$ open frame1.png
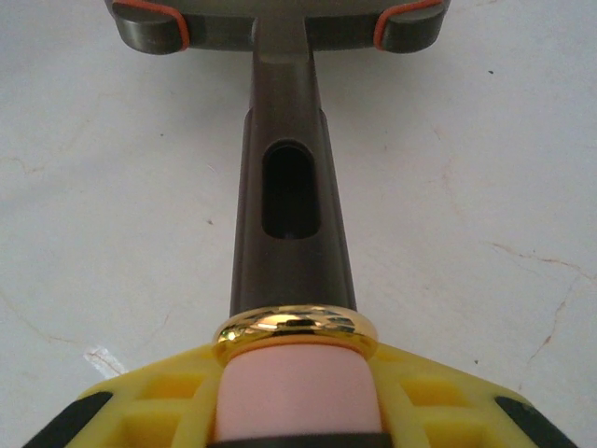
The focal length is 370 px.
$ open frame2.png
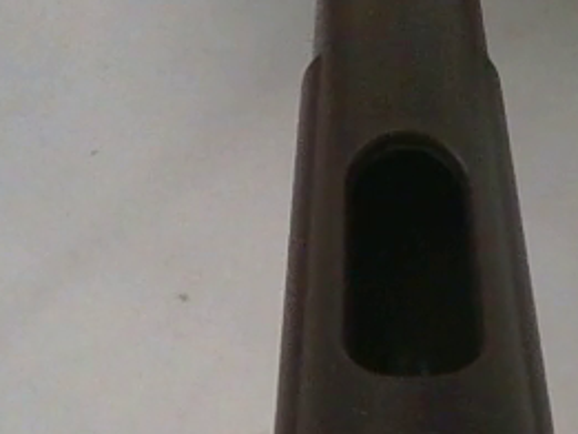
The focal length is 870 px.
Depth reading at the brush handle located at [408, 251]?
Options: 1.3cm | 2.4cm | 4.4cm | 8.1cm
8.1cm
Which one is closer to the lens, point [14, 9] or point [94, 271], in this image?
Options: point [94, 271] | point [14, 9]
point [94, 271]
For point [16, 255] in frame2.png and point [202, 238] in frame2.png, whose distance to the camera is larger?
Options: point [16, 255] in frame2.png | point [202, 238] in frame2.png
point [16, 255] in frame2.png
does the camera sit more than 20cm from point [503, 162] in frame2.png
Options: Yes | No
No
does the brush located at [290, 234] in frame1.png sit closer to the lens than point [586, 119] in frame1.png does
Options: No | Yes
Yes
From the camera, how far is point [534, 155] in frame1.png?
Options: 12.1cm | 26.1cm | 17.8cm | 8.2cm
17.8cm
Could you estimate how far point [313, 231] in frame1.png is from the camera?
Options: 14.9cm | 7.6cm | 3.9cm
7.6cm
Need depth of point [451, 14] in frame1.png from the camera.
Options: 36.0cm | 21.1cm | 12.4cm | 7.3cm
21.1cm
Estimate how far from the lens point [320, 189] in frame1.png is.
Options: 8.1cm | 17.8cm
8.1cm
